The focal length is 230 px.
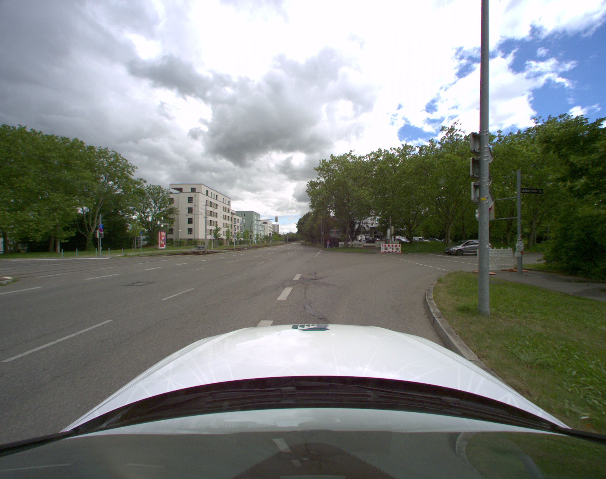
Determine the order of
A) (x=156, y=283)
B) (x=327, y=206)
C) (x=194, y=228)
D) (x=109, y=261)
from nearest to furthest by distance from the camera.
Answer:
(x=156, y=283), (x=109, y=261), (x=327, y=206), (x=194, y=228)

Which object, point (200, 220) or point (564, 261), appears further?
point (200, 220)

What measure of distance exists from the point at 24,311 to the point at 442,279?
11.3m

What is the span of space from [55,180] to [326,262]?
3980 cm

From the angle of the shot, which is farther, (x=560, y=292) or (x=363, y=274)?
(x=363, y=274)

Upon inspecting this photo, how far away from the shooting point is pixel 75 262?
20.6 m

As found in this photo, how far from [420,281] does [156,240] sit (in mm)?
61147

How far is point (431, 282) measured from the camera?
7.20 metres

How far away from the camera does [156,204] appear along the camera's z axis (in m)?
53.3

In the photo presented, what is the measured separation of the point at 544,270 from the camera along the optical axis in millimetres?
10308

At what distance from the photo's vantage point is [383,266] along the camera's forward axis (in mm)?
13211

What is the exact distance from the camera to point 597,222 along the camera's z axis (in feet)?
29.7

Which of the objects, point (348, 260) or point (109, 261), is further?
point (109, 261)

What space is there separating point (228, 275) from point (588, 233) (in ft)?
48.5

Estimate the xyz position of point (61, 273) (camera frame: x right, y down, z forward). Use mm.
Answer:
(-13570, 1911, 12500)

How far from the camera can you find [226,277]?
9.69 meters

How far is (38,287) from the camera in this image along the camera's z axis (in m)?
8.13

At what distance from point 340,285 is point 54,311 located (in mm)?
7360

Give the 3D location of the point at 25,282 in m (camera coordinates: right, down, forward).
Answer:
(-11.80, 1.82, 9.50)

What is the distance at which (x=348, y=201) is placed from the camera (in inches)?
1445

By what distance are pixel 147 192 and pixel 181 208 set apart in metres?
9.31

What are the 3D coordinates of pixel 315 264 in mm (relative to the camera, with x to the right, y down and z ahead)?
(561, 1653, 14609)

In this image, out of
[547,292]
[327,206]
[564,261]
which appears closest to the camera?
[547,292]
